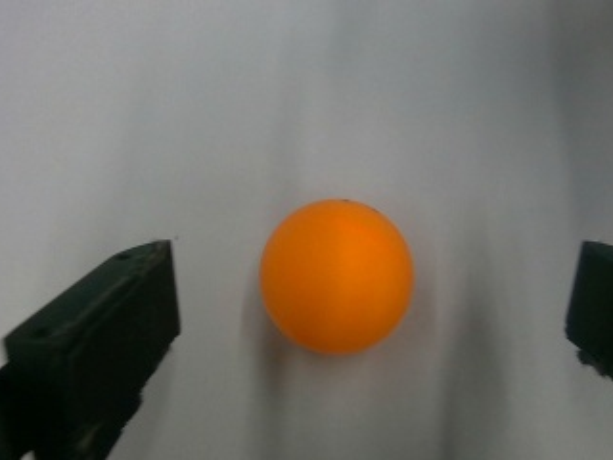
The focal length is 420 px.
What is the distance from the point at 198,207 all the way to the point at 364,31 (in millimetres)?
91

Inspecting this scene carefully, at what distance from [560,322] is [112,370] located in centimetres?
11.9

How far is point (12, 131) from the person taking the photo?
0.17 metres

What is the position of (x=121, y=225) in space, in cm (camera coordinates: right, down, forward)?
(-6.4, -0.2, 15.0)

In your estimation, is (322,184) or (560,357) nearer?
(560,357)

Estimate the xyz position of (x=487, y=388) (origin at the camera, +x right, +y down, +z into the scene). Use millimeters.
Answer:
(53, 46, 118)

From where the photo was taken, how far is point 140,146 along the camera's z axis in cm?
15.8

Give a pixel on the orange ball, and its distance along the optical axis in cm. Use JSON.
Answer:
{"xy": [338, 276], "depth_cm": 9.6}

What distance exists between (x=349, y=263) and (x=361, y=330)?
0.02 metres

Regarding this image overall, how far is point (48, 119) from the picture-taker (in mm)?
167

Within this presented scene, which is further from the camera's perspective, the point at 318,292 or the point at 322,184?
the point at 322,184

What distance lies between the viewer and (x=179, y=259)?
0.469ft

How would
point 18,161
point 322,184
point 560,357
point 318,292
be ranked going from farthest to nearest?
1. point 18,161
2. point 322,184
3. point 560,357
4. point 318,292

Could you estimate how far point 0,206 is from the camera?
0.16m

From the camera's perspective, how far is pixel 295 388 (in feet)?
0.41

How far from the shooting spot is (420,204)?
0.446 ft

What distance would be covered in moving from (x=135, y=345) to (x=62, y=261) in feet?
0.30

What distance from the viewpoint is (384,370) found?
0.405 ft
